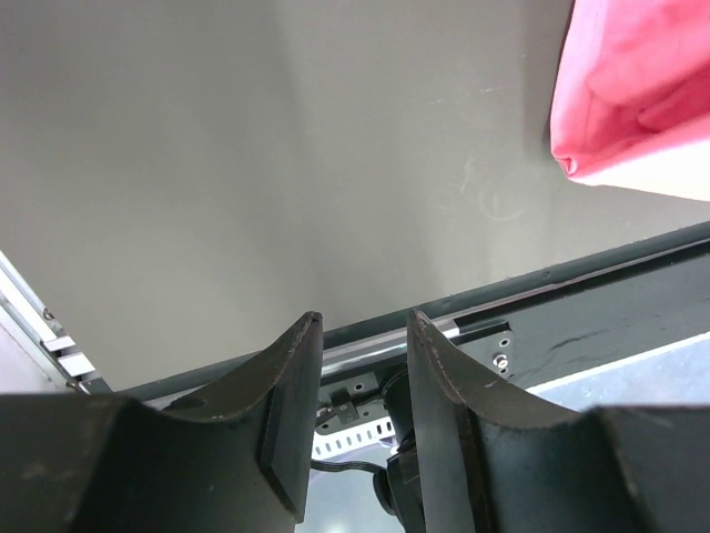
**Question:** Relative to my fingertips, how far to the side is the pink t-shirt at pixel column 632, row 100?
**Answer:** 17.8 cm to the right

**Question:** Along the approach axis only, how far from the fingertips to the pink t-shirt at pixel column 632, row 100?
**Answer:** 18.8 cm

